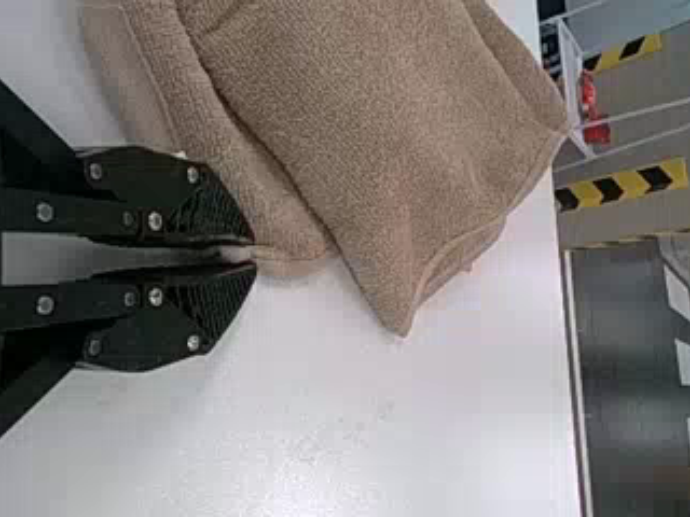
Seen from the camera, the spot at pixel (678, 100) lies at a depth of 1.80 m.
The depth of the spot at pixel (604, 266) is 3.20 m.
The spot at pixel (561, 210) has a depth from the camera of 2.14 m.
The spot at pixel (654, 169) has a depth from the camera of 1.83 m.
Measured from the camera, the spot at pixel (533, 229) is 0.41 m away.
